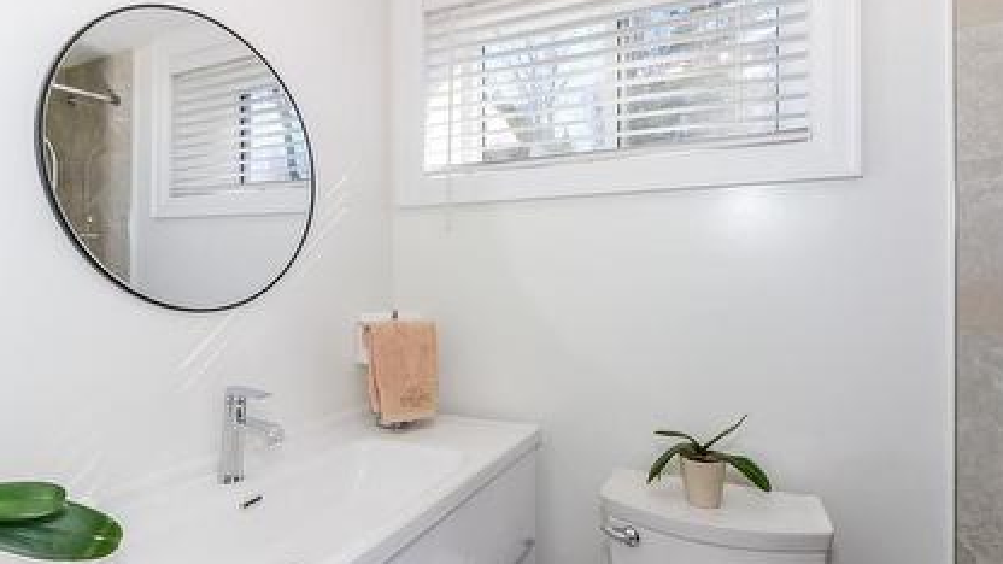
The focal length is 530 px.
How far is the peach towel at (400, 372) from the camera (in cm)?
134.3
